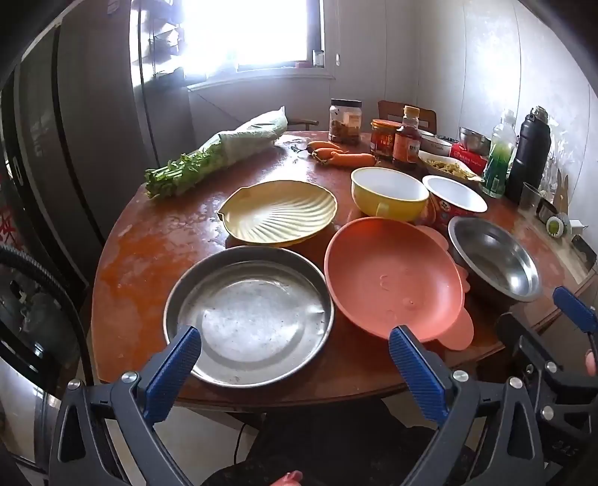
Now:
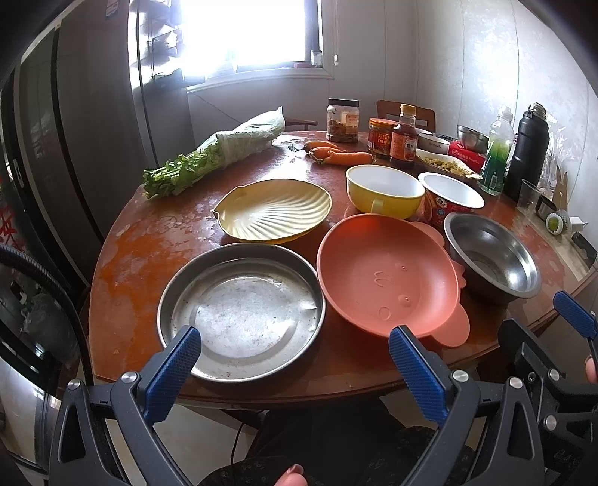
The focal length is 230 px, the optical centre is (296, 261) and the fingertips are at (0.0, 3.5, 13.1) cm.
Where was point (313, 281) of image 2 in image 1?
[321, 284]
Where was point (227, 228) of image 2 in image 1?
[232, 230]
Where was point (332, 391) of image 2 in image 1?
[340, 394]
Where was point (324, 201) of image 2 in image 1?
[329, 203]
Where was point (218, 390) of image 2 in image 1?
[226, 394]
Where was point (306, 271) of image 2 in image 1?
[313, 274]
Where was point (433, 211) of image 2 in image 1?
[437, 214]
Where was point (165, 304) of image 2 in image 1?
[171, 308]
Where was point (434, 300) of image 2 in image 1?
[439, 304]
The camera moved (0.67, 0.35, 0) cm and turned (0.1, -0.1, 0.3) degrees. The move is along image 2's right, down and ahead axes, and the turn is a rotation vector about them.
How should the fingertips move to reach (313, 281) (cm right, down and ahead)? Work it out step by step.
Match in image 1: (321, 284)
Lens distortion: small
With the camera's turn undone = (321, 284) rotated by (-0.1, 0.1, -0.3) degrees = (322, 284)
Shift in x = 322 − 313 = 9 px, too small to triangulate
Estimated depth ≈ 19.3 cm
Right of the camera = (x − centre x) × depth ÷ focal length = (313 − 296) × 19.3 ÷ 230 = 1.4 cm
Down from the camera = (y − centre y) × depth ÷ focal length = (281 − 261) × 19.3 ÷ 230 = 1.7 cm
Offset = (right, down, depth) − fingertips = (1.4, 1.7, 19.3) − (0.0, 3.5, 13.1) = (1.4, -1.8, 6.2) cm
Between the fingers? no
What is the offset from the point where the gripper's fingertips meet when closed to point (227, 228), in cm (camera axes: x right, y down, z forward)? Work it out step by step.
Match in image 1: (232, 230)
Lens distortion: small
With the camera's turn undone = (232, 230) rotated by (-0.1, 0.1, -0.3) degrees = (232, 231)
Shift in x = 232 − 227 = 5 px, too small to triangulate
Estimated depth ≈ 25.7 cm
Right of the camera ≈ -8.1 cm
Down from the camera ≈ -3.8 cm
Offset = (right, down, depth) − fingertips = (-8.1, -3.8, 25.7) − (0.0, 3.5, 13.1) = (-8.1, -7.3, 12.6) cm
Between the fingers? no
